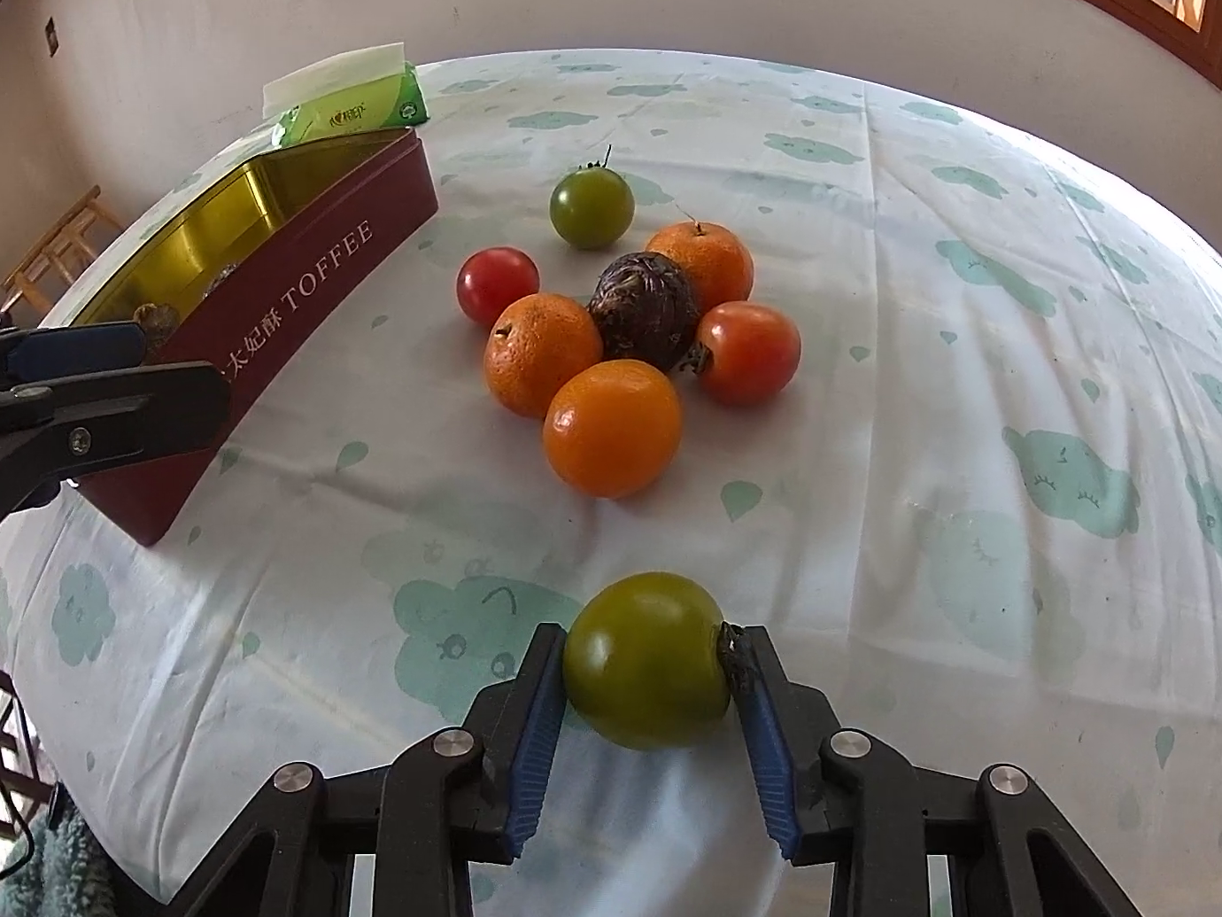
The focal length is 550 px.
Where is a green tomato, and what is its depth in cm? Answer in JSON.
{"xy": [648, 661], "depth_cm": 9.6}
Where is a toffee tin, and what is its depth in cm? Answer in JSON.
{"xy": [294, 286], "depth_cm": 18.3}
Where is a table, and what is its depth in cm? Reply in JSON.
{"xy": [956, 431], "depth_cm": 16.4}
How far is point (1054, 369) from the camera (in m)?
0.183
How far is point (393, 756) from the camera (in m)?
0.114
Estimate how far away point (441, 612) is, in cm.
13.6
